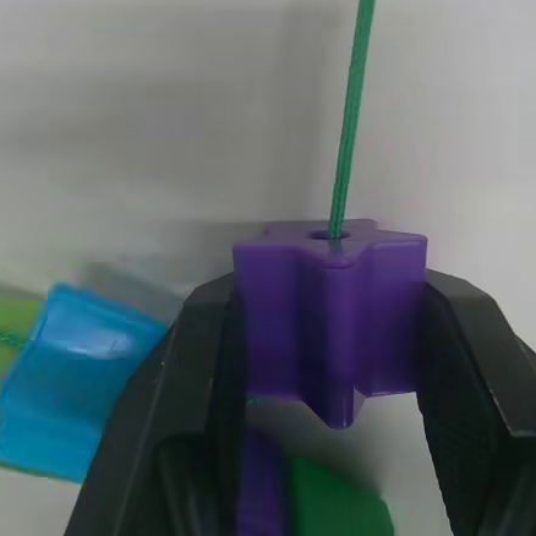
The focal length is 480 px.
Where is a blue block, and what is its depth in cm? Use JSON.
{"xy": [91, 340], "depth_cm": 8.7}
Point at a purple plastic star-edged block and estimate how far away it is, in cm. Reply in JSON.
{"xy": [329, 304], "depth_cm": 7.6}
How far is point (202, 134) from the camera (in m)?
0.099
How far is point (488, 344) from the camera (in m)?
0.066
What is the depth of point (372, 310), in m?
0.082
